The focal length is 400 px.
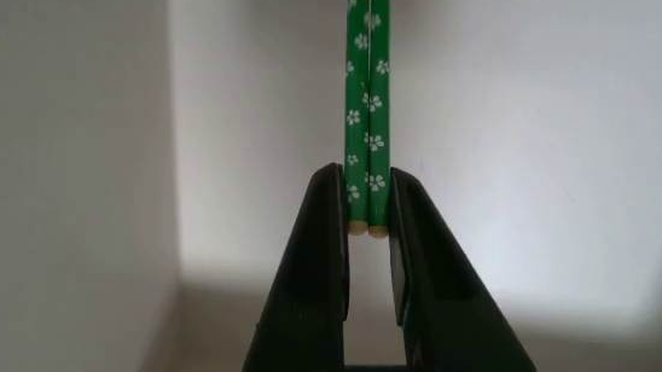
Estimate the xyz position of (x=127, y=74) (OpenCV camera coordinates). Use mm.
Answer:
(-94, -52, 184)

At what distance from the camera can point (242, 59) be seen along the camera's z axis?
0.731 ft

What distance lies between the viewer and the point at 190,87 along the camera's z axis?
0.738 ft

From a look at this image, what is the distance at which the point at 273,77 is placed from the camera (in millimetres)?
227

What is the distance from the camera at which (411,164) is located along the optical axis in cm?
23.9

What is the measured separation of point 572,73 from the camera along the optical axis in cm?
21.3

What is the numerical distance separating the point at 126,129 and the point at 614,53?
0.252m

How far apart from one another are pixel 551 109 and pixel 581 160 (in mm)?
37

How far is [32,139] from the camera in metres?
0.139

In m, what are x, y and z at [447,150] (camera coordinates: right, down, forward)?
(0.070, -0.021, 0.235)

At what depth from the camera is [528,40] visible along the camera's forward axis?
210mm

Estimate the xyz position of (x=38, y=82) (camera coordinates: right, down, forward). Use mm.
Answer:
(-101, -36, 137)

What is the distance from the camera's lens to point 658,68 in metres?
0.207

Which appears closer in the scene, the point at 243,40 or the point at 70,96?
the point at 70,96

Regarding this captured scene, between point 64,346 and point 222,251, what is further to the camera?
point 222,251

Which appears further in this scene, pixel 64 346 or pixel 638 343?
pixel 638 343

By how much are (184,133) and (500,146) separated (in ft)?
0.612

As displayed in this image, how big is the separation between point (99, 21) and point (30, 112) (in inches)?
1.94

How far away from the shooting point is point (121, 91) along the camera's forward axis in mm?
181

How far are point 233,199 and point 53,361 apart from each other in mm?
121

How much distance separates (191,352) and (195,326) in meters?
0.017
